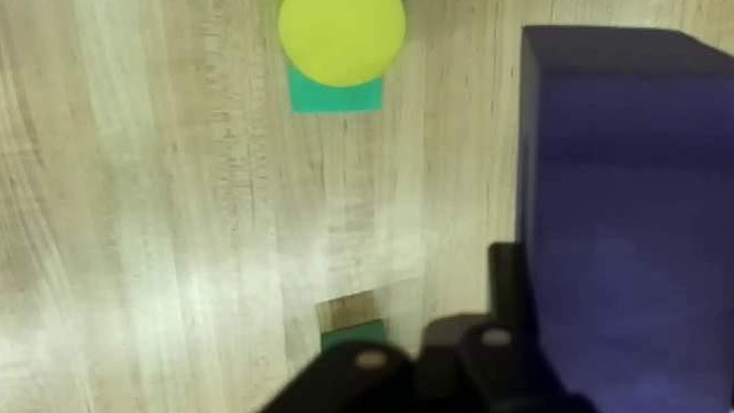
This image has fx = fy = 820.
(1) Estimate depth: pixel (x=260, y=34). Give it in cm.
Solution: 40.6 cm.
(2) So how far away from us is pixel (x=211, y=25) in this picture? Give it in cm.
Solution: 40.1 cm.
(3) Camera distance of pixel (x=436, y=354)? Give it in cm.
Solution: 12.9 cm.
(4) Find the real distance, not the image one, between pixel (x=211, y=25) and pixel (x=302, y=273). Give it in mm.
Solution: 144 mm.
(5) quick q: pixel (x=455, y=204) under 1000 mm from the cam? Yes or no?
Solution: Yes.
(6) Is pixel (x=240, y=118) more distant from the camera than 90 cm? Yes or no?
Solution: No.
